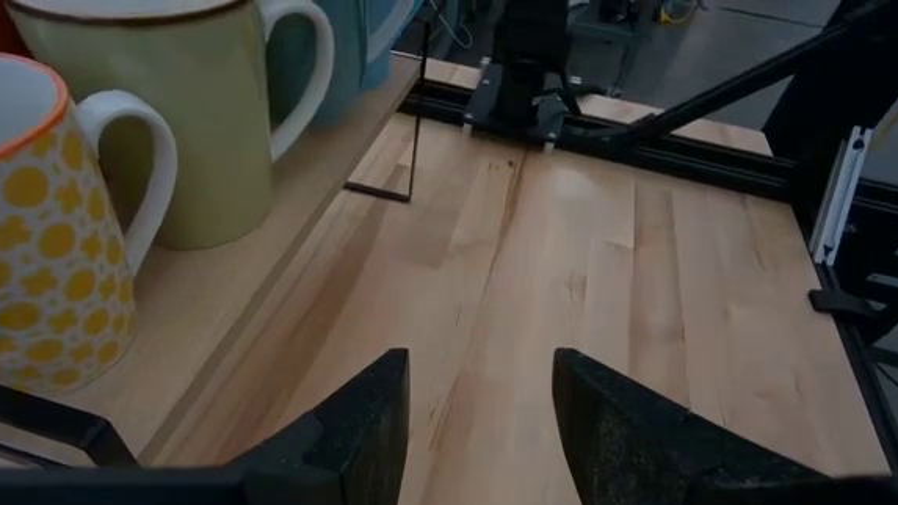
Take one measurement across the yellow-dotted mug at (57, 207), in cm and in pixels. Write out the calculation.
Real size ≈ 11.6 cm
Edge pixels: (57, 76), (57, 392)
Size in pixels = 392 − 76 = 316 px
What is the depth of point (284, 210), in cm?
29.3
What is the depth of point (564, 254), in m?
0.519
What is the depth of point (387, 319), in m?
0.437
